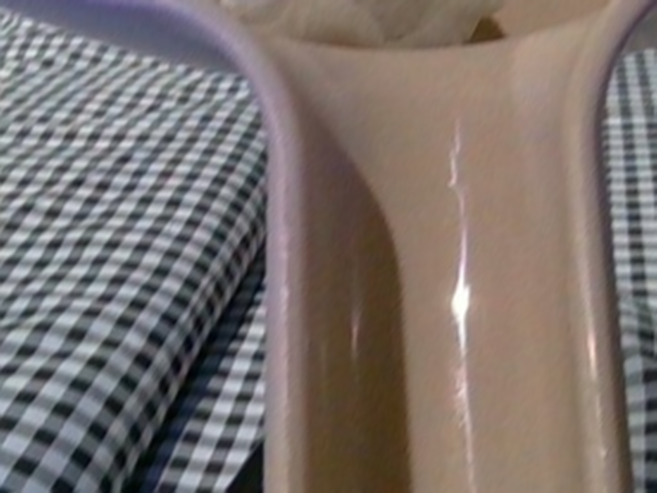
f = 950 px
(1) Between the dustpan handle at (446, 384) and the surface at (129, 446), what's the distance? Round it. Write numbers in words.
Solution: fifty centimetres
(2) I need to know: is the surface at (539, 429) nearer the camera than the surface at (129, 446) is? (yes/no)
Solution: yes
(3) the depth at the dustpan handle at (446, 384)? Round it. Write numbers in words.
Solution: eight centimetres
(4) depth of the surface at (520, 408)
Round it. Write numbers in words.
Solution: eight centimetres
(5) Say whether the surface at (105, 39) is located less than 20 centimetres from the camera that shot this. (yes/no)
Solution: yes
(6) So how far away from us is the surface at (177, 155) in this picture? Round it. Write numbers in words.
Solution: seventy-seven centimetres
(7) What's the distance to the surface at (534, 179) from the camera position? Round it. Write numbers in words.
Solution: nine centimetres
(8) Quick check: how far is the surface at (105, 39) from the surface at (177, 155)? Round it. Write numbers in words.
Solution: sixty-eight centimetres
